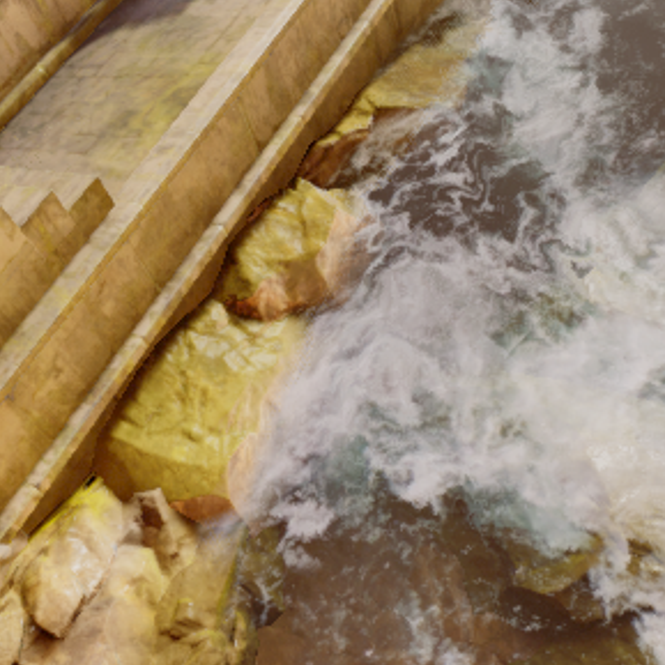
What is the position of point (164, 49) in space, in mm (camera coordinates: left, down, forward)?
(1526, -2465, 6711)

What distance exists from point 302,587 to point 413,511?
988mm

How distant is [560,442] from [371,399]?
1682mm

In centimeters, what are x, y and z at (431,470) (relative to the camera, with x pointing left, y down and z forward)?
(-71, 105, 550)

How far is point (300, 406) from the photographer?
5.87m

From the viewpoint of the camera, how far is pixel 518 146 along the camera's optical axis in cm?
832

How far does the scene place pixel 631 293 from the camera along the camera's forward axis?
5.84 meters

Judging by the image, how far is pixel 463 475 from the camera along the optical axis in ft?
17.6

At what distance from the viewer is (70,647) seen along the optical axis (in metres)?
4.27

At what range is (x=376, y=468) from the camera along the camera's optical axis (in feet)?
19.0

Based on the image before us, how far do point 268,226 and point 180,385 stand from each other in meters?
1.69

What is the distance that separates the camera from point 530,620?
453 centimetres

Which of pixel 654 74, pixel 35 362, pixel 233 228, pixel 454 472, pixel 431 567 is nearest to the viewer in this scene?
pixel 35 362

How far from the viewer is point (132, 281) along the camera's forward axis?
532 cm

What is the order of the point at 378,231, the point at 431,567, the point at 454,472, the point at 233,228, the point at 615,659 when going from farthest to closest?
the point at 378,231
the point at 233,228
the point at 454,472
the point at 431,567
the point at 615,659

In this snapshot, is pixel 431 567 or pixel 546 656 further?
pixel 431 567

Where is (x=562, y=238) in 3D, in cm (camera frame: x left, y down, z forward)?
(-210, -82, 730)

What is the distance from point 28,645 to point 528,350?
423cm

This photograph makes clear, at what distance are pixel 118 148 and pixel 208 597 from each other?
3528mm

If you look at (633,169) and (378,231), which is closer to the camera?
(378,231)

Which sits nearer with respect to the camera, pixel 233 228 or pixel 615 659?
pixel 615 659

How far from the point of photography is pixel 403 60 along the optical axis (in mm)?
8094

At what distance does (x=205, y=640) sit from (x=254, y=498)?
44.0 inches
